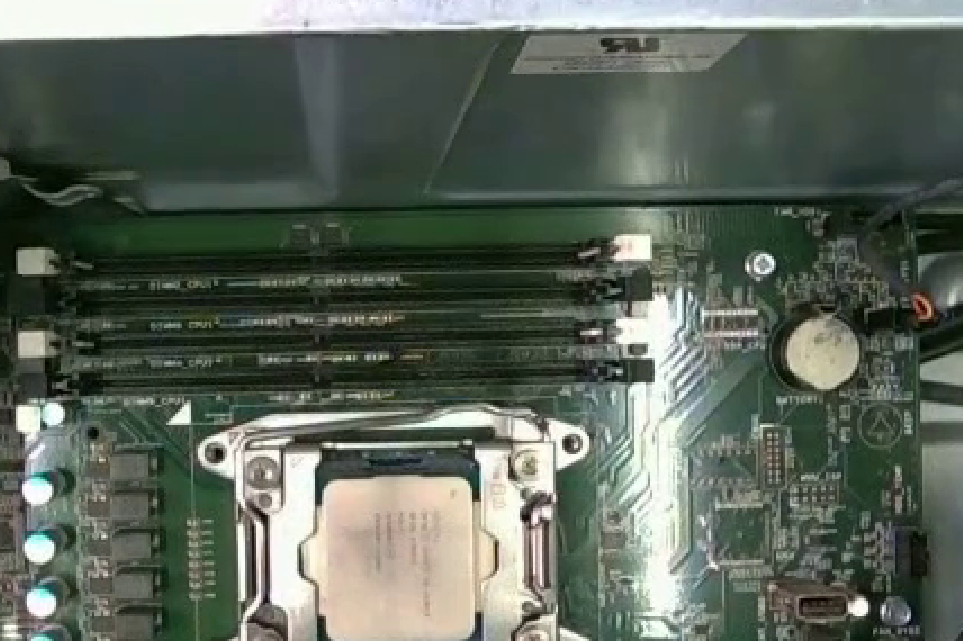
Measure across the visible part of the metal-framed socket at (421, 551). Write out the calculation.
True size ≈ 8.3 cm
Edge pixels: (239, 556), (556, 549)
Apparent size = √((556 − 239)² + (556 − 549)²) = 317 px
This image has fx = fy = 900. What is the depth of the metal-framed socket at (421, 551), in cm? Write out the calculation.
Depth = focal length × true size ÷ apparent size = 900 × 8.3 ÷ 317 = 23.6 cm
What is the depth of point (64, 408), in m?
0.230
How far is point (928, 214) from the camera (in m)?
0.255
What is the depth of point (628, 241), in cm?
22.3
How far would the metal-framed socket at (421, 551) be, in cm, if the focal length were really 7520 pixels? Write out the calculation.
Depth = focal length × true size ÷ apparent size = 7520 × 8.3 ÷ 317 = 196.9 cm
